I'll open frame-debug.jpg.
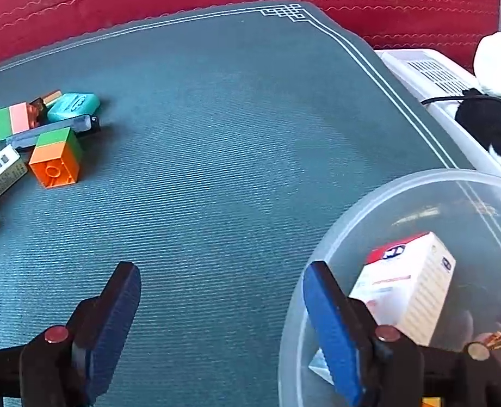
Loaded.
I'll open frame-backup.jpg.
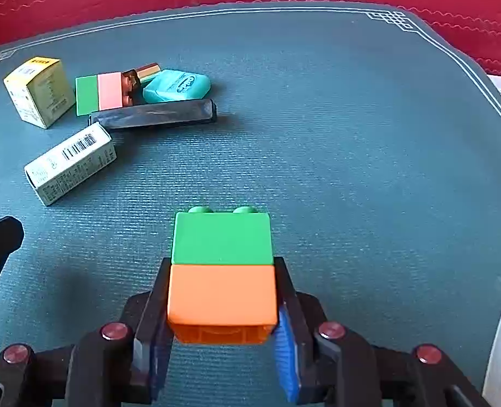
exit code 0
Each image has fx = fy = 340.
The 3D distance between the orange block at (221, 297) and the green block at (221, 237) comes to 2 centimetres.
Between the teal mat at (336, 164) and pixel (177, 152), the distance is 11 centimetres.
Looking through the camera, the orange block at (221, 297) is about 9 centimetres away.
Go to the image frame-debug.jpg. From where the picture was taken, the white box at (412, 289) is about 13 centimetres away.
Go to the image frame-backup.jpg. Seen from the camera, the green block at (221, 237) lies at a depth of 10 centimetres.
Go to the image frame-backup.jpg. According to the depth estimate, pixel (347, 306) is 16 centimetres from the camera.
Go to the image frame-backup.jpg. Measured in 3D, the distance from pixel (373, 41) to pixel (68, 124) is 36 centimetres.
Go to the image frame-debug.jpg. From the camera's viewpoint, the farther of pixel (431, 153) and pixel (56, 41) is pixel (56, 41).
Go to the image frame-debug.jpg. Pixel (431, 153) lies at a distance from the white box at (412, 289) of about 17 centimetres.
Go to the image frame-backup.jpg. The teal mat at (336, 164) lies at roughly 22 centimetres from the camera.
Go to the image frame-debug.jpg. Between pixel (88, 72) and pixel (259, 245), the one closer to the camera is pixel (259, 245).
